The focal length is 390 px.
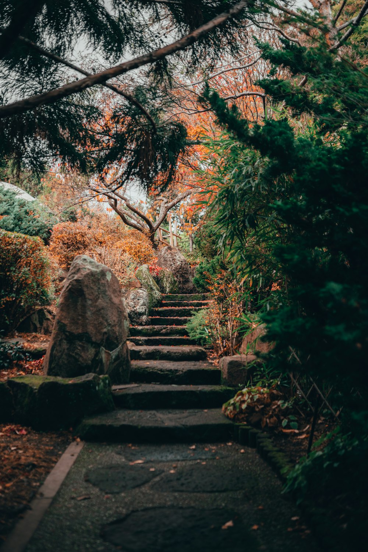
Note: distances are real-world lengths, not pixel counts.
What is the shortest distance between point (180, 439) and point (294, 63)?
4507 mm

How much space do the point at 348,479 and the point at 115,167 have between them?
3664mm

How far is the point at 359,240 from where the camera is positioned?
2436mm

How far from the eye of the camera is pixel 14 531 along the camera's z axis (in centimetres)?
231

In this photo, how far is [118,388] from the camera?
5.23 meters

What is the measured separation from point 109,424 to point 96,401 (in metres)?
0.42

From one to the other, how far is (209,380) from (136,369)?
3.55ft

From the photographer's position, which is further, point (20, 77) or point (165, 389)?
point (165, 389)

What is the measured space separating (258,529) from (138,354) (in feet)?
14.0

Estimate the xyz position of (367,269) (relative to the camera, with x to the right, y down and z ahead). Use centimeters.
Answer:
(113, -4, 241)

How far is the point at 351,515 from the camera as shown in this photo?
229cm

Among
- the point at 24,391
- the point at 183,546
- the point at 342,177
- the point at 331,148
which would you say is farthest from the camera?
the point at 24,391

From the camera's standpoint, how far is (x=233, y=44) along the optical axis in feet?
14.2

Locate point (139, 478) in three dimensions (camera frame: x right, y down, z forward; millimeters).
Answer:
(-371, 1690, 3266)

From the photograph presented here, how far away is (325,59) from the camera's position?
4016 millimetres

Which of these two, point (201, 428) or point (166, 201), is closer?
point (201, 428)

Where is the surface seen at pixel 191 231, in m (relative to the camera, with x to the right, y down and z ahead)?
(0.32, -1.86, 16.42)

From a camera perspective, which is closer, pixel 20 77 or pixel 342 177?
pixel 342 177

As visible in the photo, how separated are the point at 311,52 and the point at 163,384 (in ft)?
15.0

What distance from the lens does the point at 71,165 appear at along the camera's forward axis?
441 cm

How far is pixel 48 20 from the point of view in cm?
398

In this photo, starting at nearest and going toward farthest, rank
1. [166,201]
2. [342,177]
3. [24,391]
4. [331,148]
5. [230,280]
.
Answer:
[342,177], [331,148], [24,391], [230,280], [166,201]

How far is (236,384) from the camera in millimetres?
5230
